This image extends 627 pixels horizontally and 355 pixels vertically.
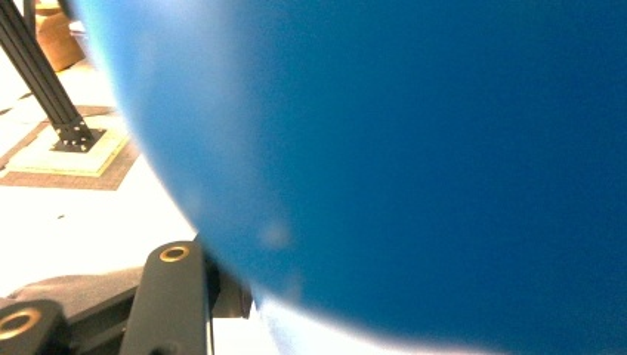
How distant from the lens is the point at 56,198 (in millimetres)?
1373

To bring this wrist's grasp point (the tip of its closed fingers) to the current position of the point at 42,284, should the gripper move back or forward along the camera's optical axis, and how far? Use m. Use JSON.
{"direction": "forward", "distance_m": 0.278}

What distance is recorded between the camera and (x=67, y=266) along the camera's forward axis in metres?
1.138

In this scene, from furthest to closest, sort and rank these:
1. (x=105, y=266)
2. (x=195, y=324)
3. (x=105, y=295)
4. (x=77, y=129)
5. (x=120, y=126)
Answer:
1. (x=120, y=126)
2. (x=77, y=129)
3. (x=105, y=266)
4. (x=105, y=295)
5. (x=195, y=324)

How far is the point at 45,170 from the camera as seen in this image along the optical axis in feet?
4.839

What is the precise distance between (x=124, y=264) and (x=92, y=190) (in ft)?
1.555

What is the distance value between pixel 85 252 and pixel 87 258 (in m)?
0.034

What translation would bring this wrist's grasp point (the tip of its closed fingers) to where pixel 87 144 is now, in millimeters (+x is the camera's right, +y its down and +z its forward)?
(-1141, -171, 1493)

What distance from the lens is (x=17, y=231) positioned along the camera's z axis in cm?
125.2

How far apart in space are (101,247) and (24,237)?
32.1 centimetres

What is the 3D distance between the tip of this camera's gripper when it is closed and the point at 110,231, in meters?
1.409

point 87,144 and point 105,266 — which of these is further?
point 87,144

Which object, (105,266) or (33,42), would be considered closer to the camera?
(105,266)

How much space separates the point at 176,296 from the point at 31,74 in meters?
1.848

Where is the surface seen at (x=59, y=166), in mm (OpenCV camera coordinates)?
(-1183, -49, 1490)

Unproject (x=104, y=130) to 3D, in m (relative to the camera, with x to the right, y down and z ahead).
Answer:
(-1.108, -0.245, 1.695)

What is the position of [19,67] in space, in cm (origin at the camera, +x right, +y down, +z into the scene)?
(-125.7, -47.1, 137.1)

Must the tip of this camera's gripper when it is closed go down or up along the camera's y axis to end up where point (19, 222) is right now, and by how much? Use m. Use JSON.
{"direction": "down", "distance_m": 0.177}

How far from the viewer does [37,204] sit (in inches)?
52.97

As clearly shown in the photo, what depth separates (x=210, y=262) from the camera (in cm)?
8.3

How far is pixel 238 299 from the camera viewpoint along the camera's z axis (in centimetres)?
8.5

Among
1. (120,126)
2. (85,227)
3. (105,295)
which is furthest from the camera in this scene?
(120,126)

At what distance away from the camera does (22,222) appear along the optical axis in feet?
4.209

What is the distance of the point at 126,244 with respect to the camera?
120.6 cm

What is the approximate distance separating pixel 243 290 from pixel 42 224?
1.604m

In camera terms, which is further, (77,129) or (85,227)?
(77,129)
